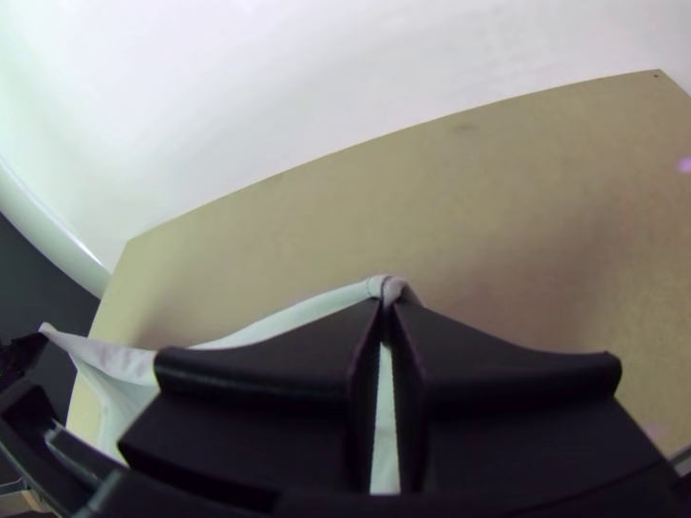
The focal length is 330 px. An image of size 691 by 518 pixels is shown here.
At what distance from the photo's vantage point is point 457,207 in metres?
0.301

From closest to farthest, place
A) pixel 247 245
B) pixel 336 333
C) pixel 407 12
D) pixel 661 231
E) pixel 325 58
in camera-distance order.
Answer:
pixel 336 333 < pixel 661 231 < pixel 407 12 < pixel 325 58 < pixel 247 245

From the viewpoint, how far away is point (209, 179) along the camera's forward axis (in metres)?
0.574

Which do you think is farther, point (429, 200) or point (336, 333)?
point (429, 200)

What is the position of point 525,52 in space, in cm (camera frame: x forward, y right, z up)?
(31.2, 22.4, 26.0)

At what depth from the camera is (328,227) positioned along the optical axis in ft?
1.242

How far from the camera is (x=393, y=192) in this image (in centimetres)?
35.6

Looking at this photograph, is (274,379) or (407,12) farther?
(407,12)

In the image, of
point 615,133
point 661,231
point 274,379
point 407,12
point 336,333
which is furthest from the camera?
point 407,12

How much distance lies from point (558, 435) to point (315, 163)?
18.94 inches

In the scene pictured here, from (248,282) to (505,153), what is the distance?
1.098ft

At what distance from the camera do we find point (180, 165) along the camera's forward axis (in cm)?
55.5

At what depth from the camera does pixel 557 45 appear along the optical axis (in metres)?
0.291

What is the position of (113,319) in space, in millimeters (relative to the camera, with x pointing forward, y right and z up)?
(584, -510, -148)

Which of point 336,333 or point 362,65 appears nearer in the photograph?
point 336,333

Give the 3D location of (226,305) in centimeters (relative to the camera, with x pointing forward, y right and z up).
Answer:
(39.8, -15.2, -6.1)

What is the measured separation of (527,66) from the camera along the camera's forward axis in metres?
0.325

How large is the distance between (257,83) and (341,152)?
0.526ft

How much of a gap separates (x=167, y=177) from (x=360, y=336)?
25.96 inches

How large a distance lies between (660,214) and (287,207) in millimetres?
435

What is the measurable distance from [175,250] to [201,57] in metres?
0.352

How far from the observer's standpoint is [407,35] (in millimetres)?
329

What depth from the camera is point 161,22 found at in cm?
32.6
